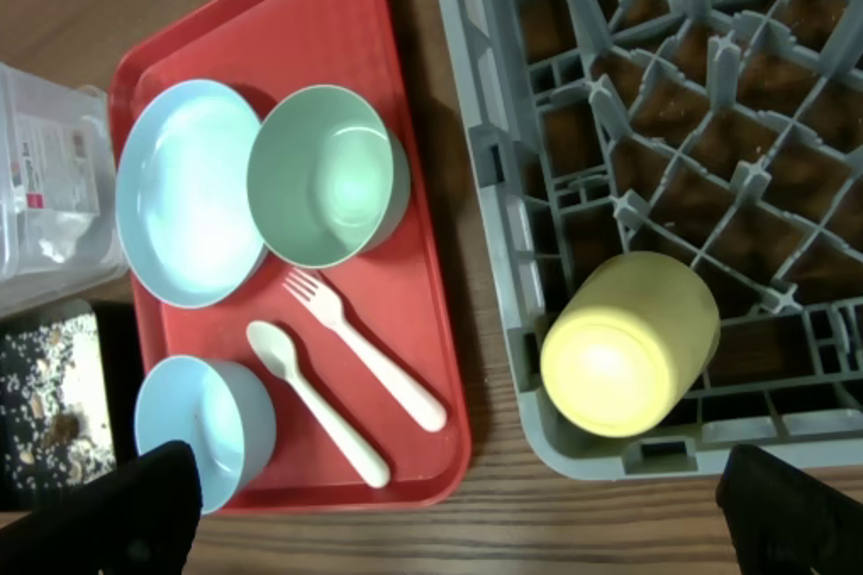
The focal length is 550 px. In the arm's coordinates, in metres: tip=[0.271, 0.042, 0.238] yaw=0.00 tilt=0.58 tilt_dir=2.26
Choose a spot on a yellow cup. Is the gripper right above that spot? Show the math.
Yellow cup: pixel (628, 341)
Spot straight below the gripper: (596, 358)
Gap right in the image ~ 0.012 m
Gap up in the image ~ 0.007 m
Image right, in the arm's axes = (cos(yaw), sin(yaw)) = (cos(0.00), sin(0.00)) = (1.000, 0.000)
Image up, in the arm's axes = (-sin(yaw), cos(yaw)) = (0.000, 1.000)
Move = gap right * image right + gap up * image up = 0.012 * (1.000, 0.000) + 0.007 * (0.000, 1.000) = (0.012, 0.007) m
Goal = tip + move = (0.271, 0.042) + (0.012, 0.007) = (0.283, 0.049) m
Distance to move = sqrt(0.012**2 + 0.007**2) = 0.014 m
Lined up (within 0.02 m)? 0.014 < 0.02, so yes
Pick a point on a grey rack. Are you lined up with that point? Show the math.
Grey rack: pixel (738, 134)
Spot straight below the gripper: (596, 358)
Gap right in the image ~ 0.058 m
Gap up in the image ~ 0.109 m
Image right, in the arm's axes = (cos(yaw), sin(yaw)) = (cos(0.00), sin(0.00)) = (1.000, 0.000)
Image up, in the arm's axes = (-sin(yaw), cos(yaw)) = (0.000, 1.000)
Move = gap right * image right + gap up * image up = 0.058 * (1.000, 0.000) + 0.109 * (0.000, 1.000) = (0.058, 0.109) m
Goal = tip + move = (0.271, 0.042) + (0.058, 0.109) = (0.329, 0.151) m
Distance to move = sqrt(0.058**2 + 0.109**2) = 0.123 m
Lined up (within 0.02 m)? 0.123 >= 0.02, so no
